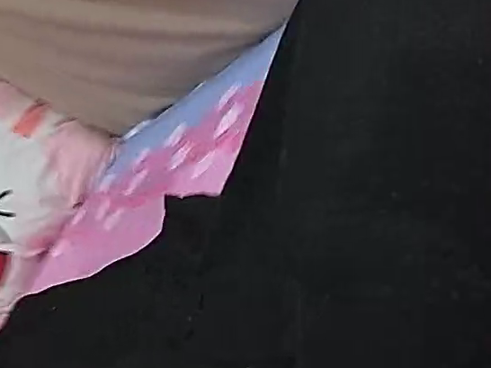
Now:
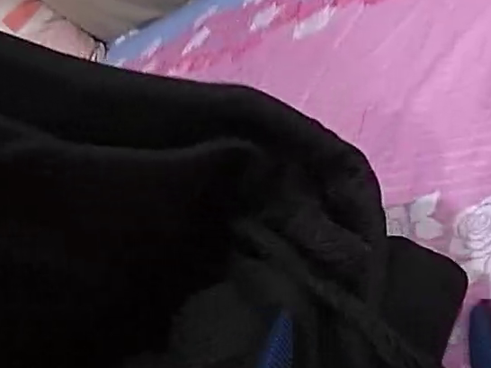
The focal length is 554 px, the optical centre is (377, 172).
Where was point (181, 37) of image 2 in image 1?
[207, 119]
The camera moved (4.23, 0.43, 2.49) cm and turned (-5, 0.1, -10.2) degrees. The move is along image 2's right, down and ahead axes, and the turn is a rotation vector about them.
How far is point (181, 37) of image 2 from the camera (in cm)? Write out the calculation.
In image 1: (207, 119)
Lens distortion: too large to triangulate
Depth ≈ 59.2 cm
